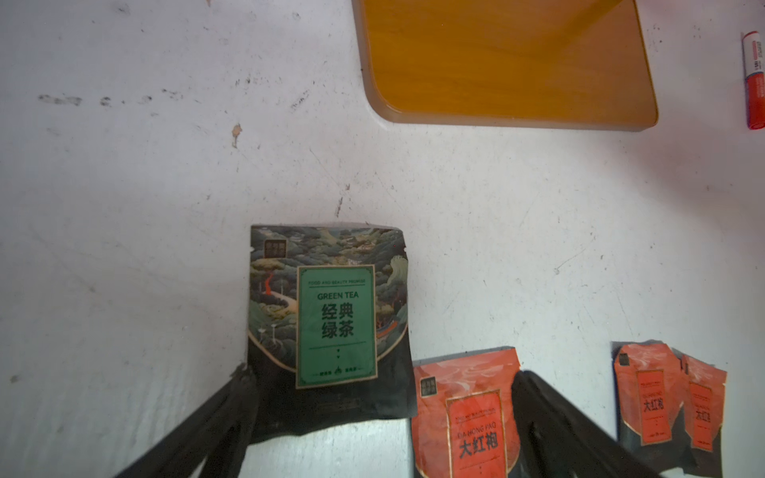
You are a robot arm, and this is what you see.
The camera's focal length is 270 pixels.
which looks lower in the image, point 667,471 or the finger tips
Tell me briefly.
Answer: In the image, point 667,471 appears lower than the finger tips.
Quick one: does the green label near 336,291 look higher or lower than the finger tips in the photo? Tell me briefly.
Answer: The green label near 336,291 is higher in the photo.
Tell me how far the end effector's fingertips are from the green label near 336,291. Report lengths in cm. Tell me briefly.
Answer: approx 5.0 cm
